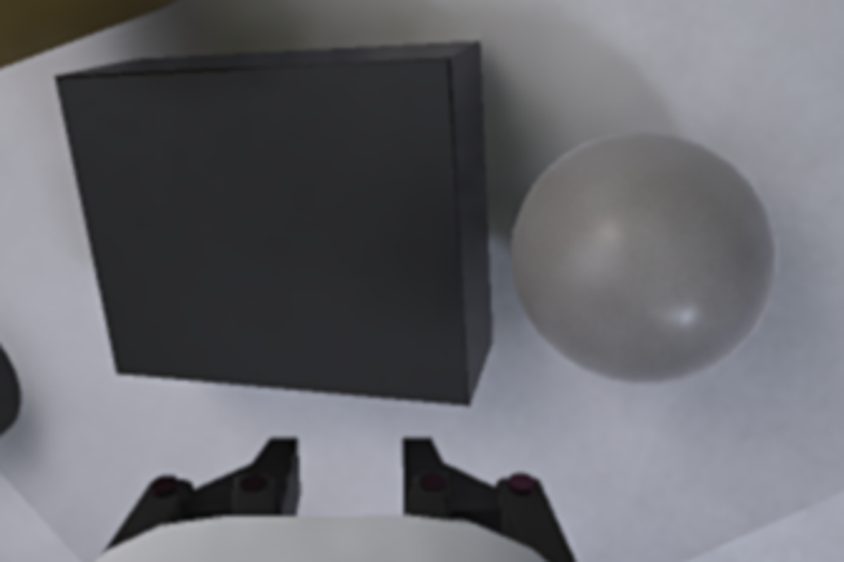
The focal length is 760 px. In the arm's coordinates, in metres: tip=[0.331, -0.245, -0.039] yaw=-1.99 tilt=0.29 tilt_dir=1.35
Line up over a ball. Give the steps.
Ball: pixel (643, 258)
Going straight down, the gripper lands at: (409, 359)
Offset right in the picture ≈ 0.051 m
Offset up in the picture ≈ 0.040 m
Picture right, in the arm's axes = (cos(yaw), sin(yaw)) = (cos(-1.99), sin(-1.99)) = (-0.407, -0.913)
Picture up, in the arm's axes = (-sin(yaw), cos(yaw)) = (0.913, -0.407)
Move = offset right × picture right + offset up × picture up = 0.051 × (-0.407, -0.913) + 0.040 × (0.913, -0.407) = (0.016, -0.063) m
Goal = tip + move = (0.331, -0.245) + (0.016, -0.063) = (0.347, -0.308) m
Distance to move = √(0.016² + (-0.063)²) = 0.065 m
Already lined up (within 0.02 m)? 0.065 ≥ 0.02, so no
